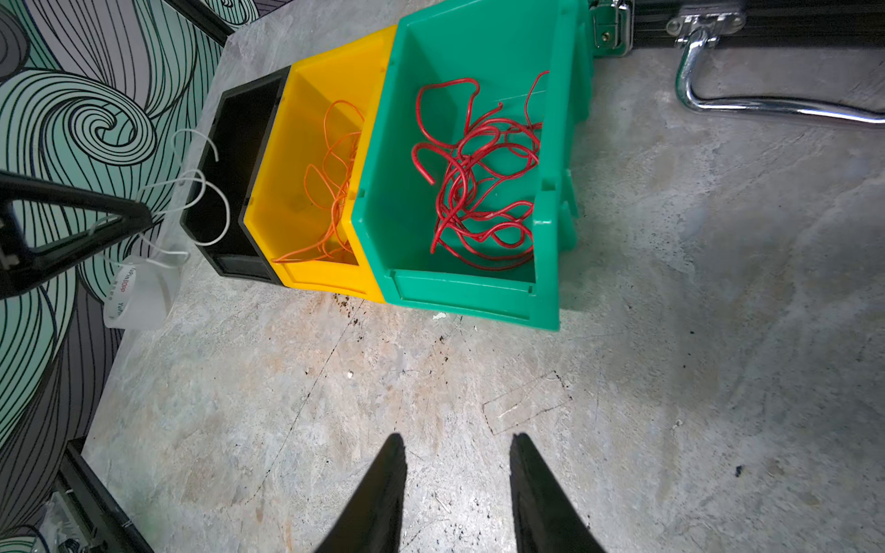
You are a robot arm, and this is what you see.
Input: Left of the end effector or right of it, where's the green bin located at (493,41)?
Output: Right, I think.
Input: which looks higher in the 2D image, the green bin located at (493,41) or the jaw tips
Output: The green bin located at (493,41) is higher in the 2D image.
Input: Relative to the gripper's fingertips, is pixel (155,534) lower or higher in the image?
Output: In the image, pixel (155,534) appears lower than the gripper's fingertips.
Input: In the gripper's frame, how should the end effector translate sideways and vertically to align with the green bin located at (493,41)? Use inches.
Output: Shift 1.1in to the right and 4.8in up.
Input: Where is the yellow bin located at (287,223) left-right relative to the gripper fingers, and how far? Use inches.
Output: Maybe 5.6in to the left.
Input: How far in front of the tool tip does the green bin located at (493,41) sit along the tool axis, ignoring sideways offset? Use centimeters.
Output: Around 18.4cm forward.
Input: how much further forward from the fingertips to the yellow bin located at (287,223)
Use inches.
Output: About 7.7in, forward only.
